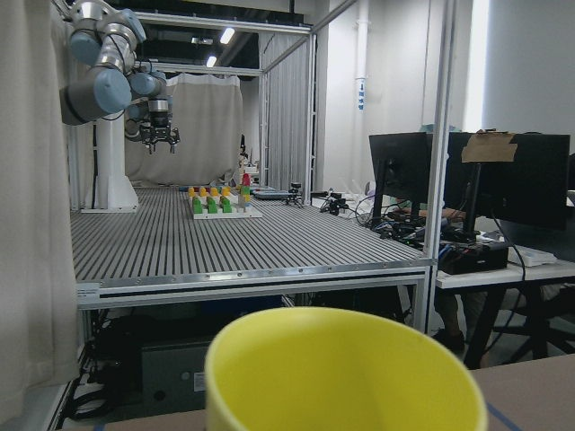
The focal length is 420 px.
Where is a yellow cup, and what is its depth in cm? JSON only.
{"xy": [300, 368], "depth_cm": 13.7}
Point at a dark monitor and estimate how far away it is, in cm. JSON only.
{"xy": [400, 154], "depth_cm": 198.7}
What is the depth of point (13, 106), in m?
0.831
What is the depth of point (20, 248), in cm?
85.0
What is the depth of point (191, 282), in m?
1.008
